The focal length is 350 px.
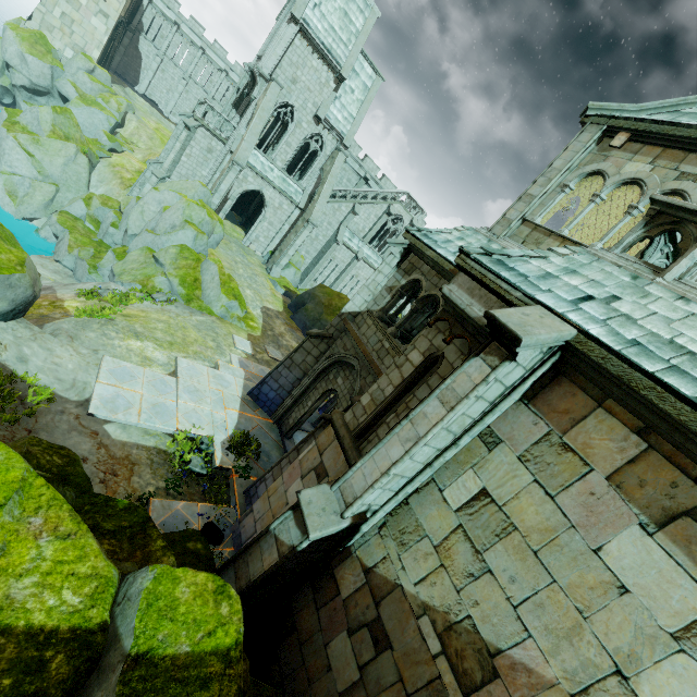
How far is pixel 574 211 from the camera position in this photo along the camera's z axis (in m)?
11.2

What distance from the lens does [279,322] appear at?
2303cm

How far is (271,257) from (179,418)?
76.2 feet

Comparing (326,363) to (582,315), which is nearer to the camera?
(582,315)

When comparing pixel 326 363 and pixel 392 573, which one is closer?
pixel 392 573

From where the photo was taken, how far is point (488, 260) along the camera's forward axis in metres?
6.19

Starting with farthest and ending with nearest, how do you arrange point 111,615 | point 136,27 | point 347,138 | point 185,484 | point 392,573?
point 136,27
point 347,138
point 185,484
point 392,573
point 111,615

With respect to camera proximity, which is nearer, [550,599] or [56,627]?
[56,627]

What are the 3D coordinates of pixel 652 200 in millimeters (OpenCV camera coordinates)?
(5039, -2443, 5770)

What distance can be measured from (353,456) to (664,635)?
4.58 meters

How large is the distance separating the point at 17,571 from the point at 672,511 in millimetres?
6073

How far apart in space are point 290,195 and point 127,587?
31874 millimetres

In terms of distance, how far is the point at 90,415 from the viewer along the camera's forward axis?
873 cm

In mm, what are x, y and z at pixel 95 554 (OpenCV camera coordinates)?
(-2236, 1823, 3078)

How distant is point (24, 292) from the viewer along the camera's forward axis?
27.3 feet

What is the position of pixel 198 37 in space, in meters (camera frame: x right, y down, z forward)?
(-21.19, -44.00, 49.31)

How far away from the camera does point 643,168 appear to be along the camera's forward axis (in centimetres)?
845

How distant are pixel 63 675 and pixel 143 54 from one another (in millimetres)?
68267

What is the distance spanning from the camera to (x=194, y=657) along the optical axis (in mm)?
2707

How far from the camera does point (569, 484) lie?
4.39m

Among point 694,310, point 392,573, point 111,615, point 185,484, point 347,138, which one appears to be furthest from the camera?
point 347,138

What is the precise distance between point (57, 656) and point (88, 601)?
37 centimetres

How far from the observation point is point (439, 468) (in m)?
5.65
